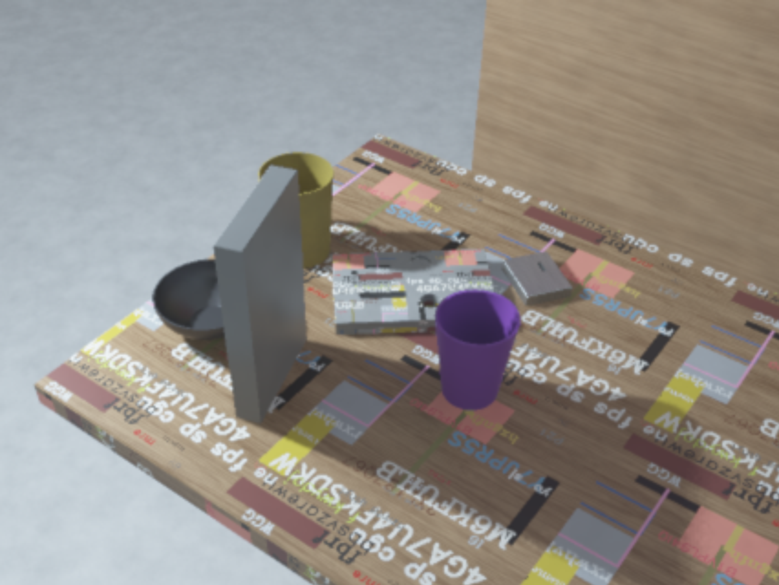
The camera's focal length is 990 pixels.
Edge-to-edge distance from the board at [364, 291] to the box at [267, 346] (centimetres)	3.0 centimetres
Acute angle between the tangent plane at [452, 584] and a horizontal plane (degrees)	0 degrees
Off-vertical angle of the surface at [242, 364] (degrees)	0 degrees
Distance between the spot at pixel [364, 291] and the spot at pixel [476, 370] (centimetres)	19.5 centimetres
